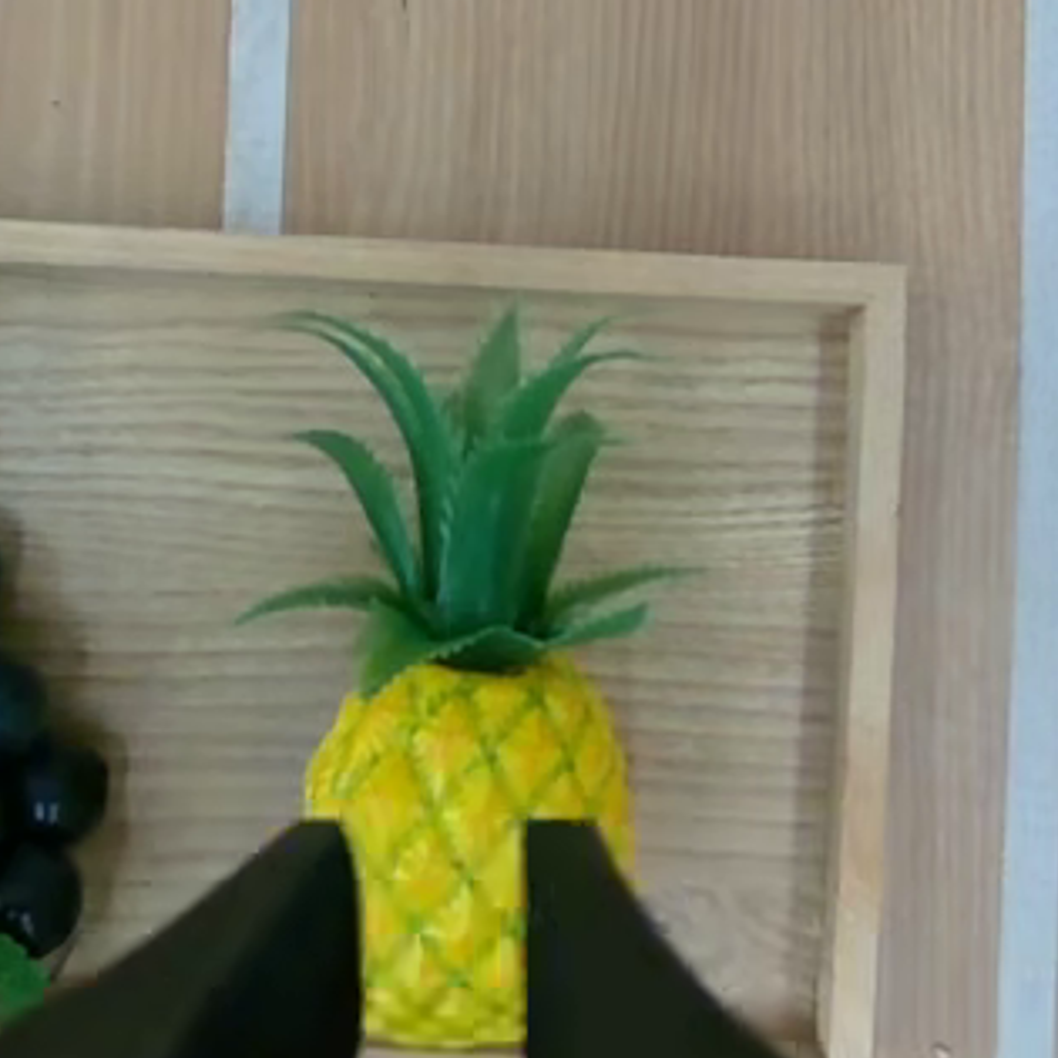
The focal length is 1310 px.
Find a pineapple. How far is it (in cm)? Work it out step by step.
Position in the image: (471, 730)
Edges: (394, 1043), (499, 319)
Size in pixels = sqrt((499 - 394)^2 + (1043 - 319)^2) = 732 px
Real size: about 12.4 cm
Depth = focal length * real size / size in pixels = 1310 * 12.4 / 732 = 22.2 cm
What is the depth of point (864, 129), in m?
0.268
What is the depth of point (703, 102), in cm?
26.8
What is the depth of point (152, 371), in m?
0.260
